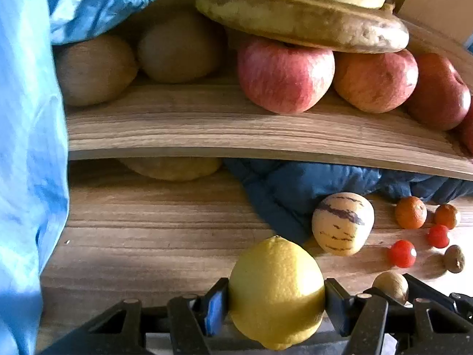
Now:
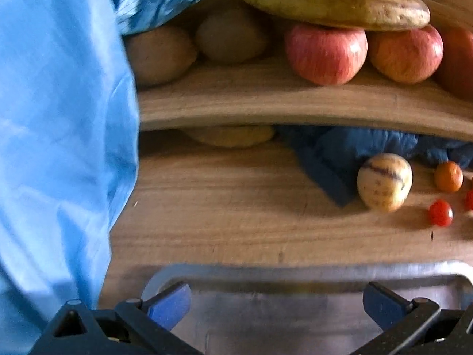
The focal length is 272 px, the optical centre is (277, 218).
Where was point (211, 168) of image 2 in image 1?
[148, 203]
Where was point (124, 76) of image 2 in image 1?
[50, 98]
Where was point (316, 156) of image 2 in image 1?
[267, 193]
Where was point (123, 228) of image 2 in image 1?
[55, 270]
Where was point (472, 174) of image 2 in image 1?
[435, 207]
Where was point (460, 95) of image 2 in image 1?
[429, 125]
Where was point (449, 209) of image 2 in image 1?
[411, 248]
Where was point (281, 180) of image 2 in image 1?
[226, 219]
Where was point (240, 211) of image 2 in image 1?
[181, 256]
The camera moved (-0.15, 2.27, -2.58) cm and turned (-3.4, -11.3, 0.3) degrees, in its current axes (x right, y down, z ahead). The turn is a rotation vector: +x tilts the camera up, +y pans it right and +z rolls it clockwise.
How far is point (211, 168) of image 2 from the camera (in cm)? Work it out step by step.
Match in image 1: (148, 203)
Lens distortion: too large to triangulate
Depth by eye ≈ 24.3 cm
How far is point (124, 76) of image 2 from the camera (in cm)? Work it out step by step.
Match in image 1: (50, 98)
Lens distortion: too large to triangulate
Depth by eye ≈ 14.5 cm
